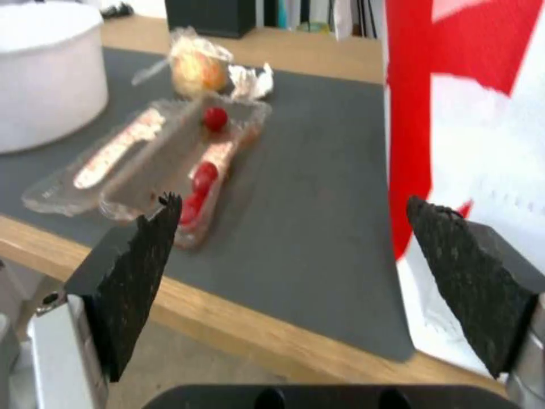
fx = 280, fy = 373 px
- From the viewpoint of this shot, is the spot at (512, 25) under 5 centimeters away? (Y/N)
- N
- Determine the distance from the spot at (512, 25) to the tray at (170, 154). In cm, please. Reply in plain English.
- Close to 30.4 centimeters.
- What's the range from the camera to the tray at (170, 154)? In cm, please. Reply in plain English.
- About 32.4 centimeters.
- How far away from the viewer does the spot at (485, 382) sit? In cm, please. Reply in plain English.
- Looks like 17.5 centimeters.
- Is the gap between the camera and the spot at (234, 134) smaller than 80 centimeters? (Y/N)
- Y
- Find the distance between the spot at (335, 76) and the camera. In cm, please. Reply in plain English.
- The depth is 51.2 centimeters.
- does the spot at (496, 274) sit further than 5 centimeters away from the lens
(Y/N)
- Y
